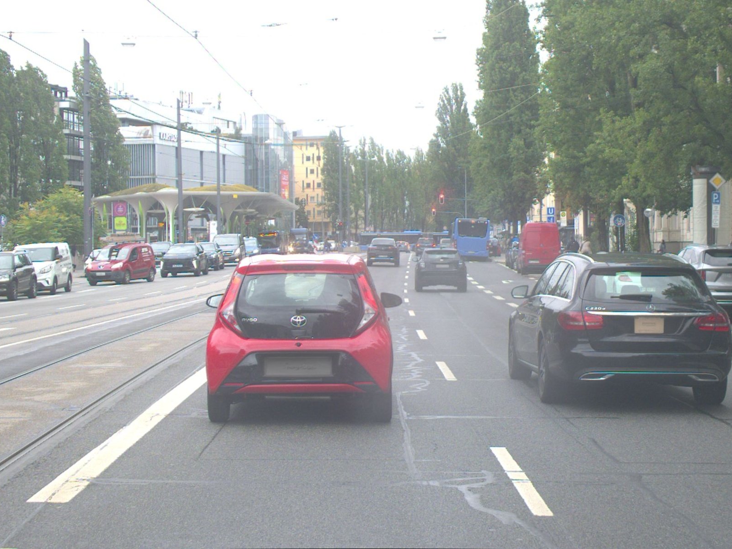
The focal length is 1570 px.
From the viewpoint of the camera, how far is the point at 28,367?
19449mm

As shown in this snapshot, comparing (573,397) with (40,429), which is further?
(573,397)

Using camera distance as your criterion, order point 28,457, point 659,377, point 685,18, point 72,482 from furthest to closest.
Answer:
point 685,18, point 659,377, point 28,457, point 72,482

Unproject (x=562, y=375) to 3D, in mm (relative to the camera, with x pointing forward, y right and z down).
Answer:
(14447, 1809, 928)

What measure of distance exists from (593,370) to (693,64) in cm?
4355

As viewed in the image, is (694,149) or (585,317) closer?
(585,317)

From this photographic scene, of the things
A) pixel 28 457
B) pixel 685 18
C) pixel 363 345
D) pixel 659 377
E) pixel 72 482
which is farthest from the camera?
pixel 685 18

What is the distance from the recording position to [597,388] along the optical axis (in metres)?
13.9

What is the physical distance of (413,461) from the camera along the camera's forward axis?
1129cm

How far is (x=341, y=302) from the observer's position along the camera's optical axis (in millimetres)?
12903

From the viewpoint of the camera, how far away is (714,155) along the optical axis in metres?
56.0

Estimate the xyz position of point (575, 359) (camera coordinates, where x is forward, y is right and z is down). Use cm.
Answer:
(1406, 188, 76)

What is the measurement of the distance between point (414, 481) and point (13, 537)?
3040mm

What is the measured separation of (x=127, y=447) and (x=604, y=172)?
2673 inches

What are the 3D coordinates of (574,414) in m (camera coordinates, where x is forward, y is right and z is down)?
(14.50, 1.93, 1.28)

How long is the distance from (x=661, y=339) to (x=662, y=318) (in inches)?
7.7

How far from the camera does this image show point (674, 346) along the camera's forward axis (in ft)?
45.4

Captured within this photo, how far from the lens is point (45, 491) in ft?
32.0

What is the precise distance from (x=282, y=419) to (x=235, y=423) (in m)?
0.85

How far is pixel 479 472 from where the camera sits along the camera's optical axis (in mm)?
10888

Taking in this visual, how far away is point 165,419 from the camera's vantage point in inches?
546

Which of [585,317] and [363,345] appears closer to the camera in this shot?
[363,345]

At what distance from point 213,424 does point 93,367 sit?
21.6 feet
